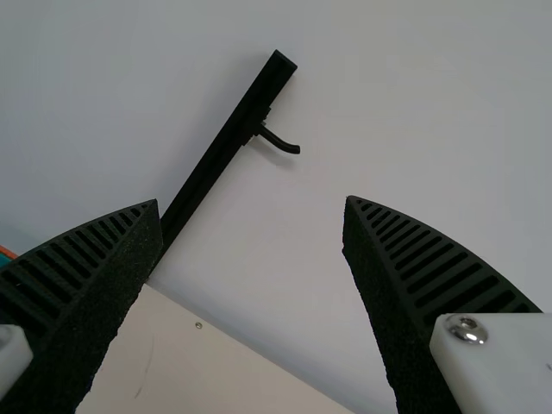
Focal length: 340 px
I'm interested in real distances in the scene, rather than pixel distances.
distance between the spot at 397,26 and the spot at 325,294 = 18.8 in
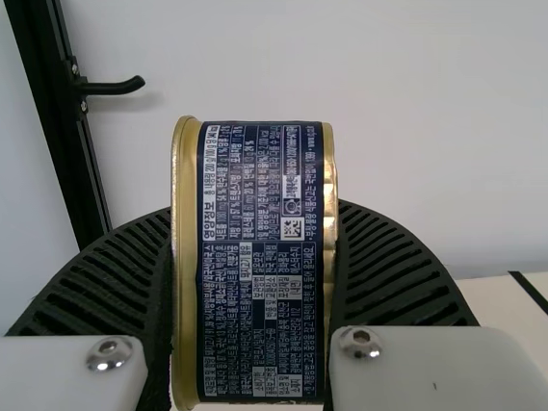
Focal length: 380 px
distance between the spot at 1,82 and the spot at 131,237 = 19.0 in
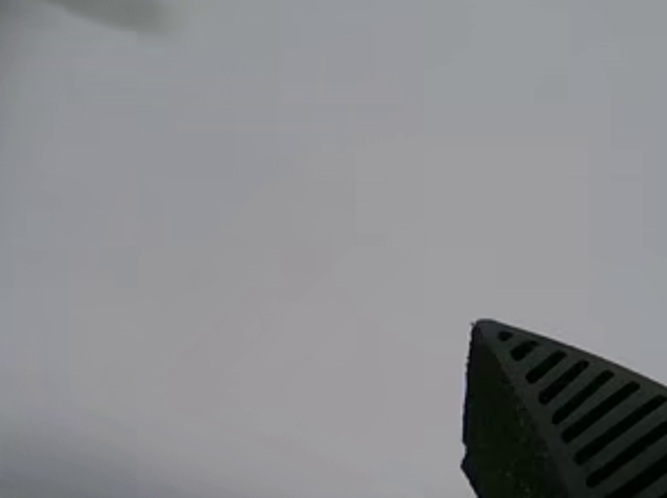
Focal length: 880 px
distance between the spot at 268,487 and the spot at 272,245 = 7.9 in
